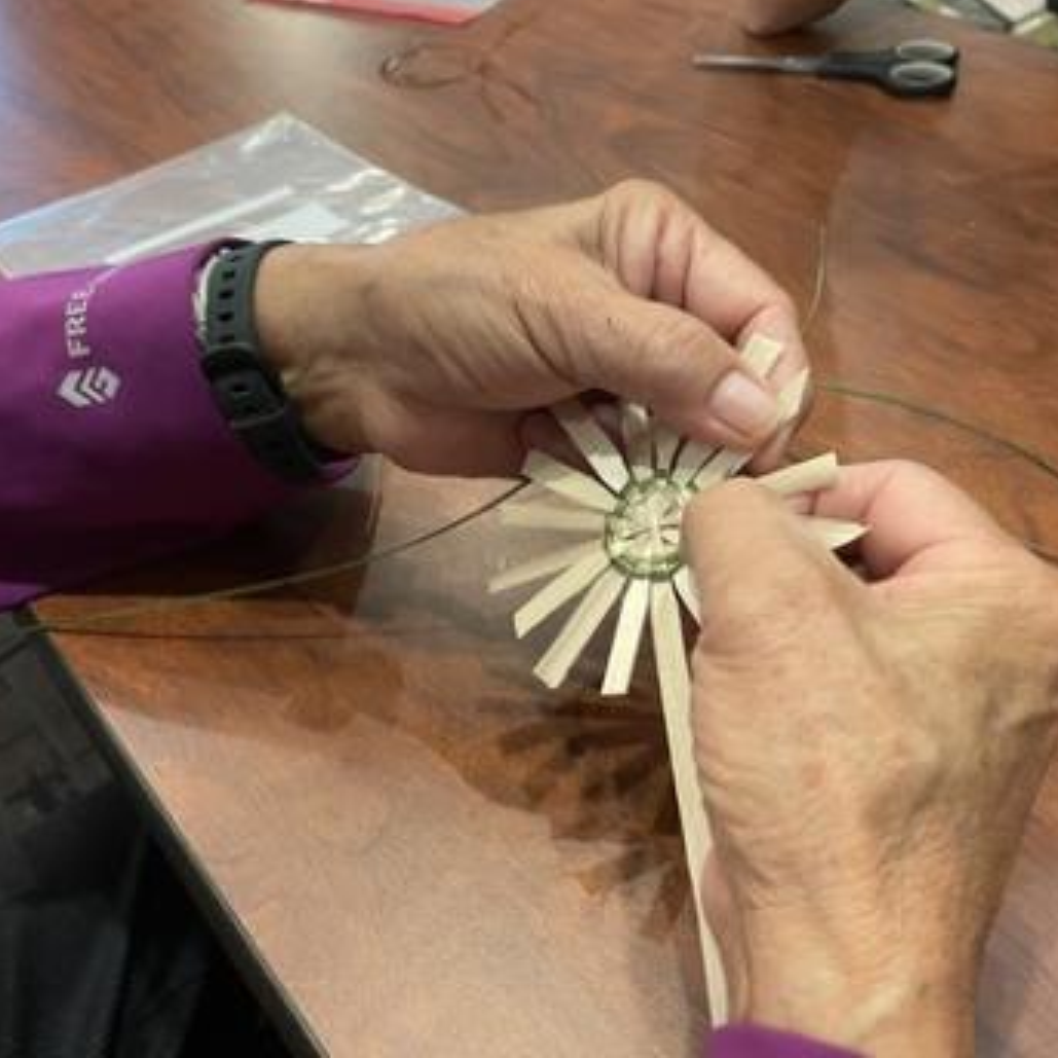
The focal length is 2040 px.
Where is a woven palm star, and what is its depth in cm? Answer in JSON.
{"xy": [646, 572], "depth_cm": 65.6}
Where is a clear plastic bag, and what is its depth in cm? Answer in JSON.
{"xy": [217, 202], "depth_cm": 89.3}
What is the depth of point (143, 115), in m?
0.950
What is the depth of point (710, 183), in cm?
86.1
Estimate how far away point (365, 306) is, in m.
0.696
